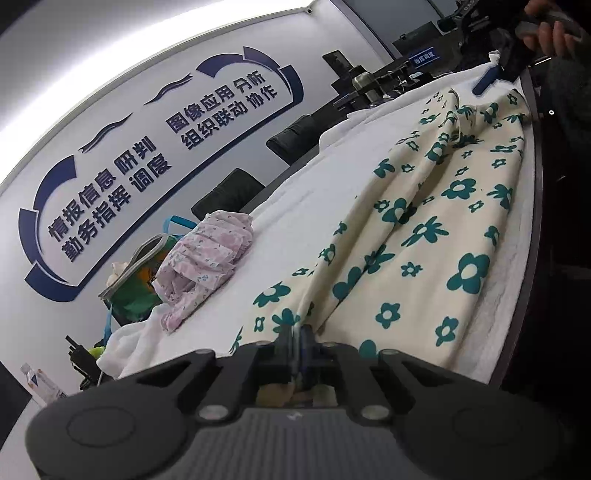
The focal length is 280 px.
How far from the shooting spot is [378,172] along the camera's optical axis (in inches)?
8.20

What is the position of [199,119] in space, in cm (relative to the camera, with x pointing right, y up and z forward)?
(-103.7, 159.3, 252.8)

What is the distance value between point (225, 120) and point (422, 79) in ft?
7.830

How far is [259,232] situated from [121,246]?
233.2cm

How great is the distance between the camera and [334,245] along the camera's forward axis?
183mm

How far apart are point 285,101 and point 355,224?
348.3 cm

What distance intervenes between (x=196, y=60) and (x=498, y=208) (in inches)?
140.21

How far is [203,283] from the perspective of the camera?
0.401m

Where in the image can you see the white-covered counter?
(306,218)

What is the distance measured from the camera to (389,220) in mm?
190

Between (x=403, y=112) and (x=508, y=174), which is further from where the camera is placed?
(x=403, y=112)

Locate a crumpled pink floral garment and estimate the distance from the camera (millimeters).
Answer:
(206,265), 410 millimeters

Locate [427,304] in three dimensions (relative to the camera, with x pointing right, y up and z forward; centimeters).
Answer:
(6.8, -1.9, 13.0)

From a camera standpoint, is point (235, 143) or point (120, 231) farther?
point (235, 143)

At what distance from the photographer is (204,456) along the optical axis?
4.3 centimetres

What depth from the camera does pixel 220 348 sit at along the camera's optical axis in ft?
0.857

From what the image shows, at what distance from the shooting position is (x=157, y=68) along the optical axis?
221.1 centimetres

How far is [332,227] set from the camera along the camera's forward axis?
31.3 cm

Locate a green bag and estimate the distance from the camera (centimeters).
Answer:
[137,284], 67.9 centimeters

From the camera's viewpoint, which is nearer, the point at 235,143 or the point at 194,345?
the point at 194,345
